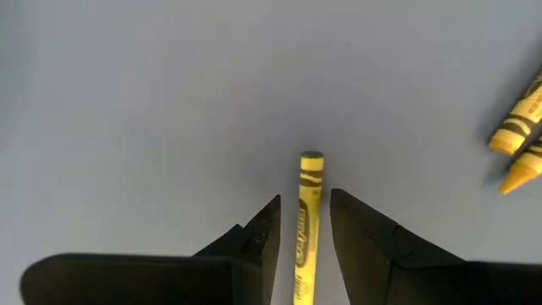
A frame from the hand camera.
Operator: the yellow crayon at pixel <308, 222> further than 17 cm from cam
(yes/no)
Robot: No
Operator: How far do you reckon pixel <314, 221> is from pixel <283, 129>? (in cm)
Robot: I'd say 3.7 cm.
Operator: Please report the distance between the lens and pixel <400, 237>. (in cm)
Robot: I'd estimate 6.7 cm.
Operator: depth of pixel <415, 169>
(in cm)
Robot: Pixel <415, 169> sits about 10.8 cm away.
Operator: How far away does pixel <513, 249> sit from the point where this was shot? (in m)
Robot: About 0.115 m from the camera.
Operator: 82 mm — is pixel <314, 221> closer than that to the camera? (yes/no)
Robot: No
